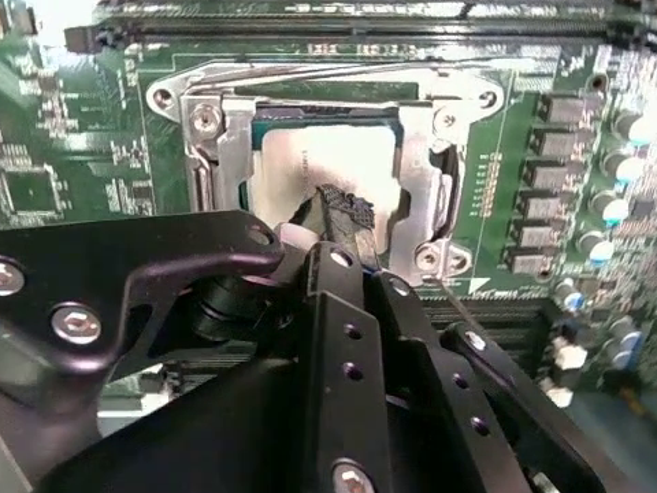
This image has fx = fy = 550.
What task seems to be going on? A robotic gripper seems to be working on a computer processor, perhaps installing or removing it.
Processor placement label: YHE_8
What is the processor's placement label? The processor's placement label is YHE_8.
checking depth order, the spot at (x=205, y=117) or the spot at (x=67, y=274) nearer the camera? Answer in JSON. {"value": "spot at (x=67, y=274)"}
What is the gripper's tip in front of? The gripper's tip is in front of the silver processor in its socket.
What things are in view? In view are a green circuit board, a silver processor, a metal socket frame, memory slots, capacitors and a black gripper.
